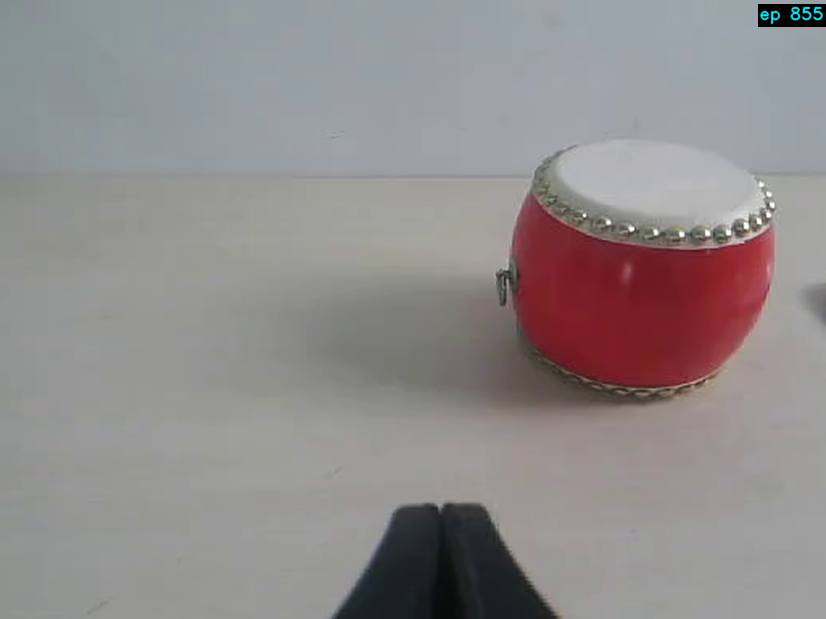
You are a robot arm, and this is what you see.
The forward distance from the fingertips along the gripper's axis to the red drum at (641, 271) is 26.4 cm.
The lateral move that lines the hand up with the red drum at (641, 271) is 9.8 cm right.
